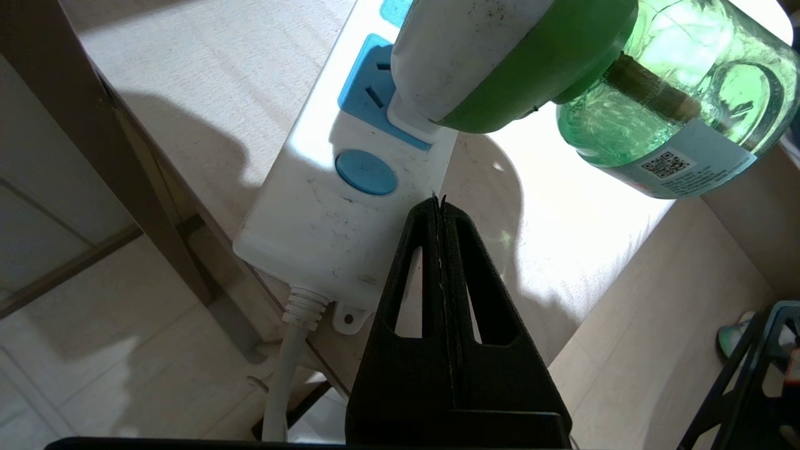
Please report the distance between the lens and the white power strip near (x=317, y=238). 12.2 cm
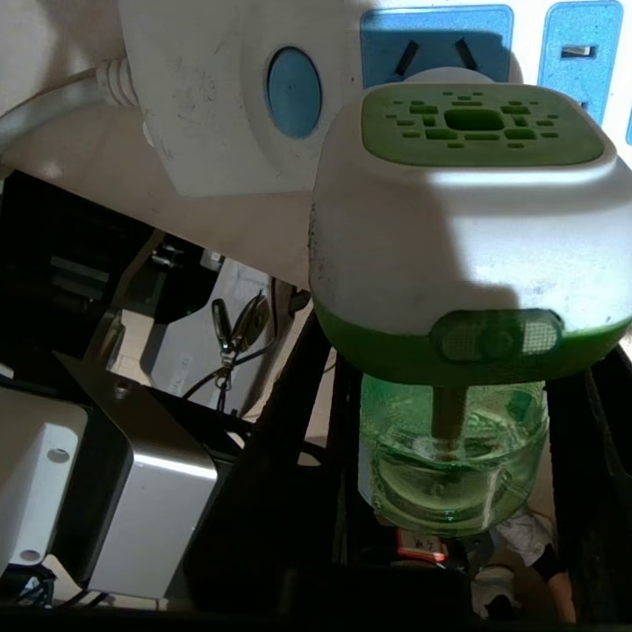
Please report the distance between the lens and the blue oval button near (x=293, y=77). 15.8 cm
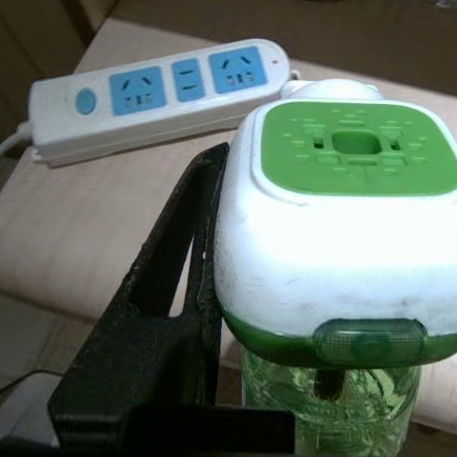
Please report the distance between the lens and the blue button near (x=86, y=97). 34.1 cm
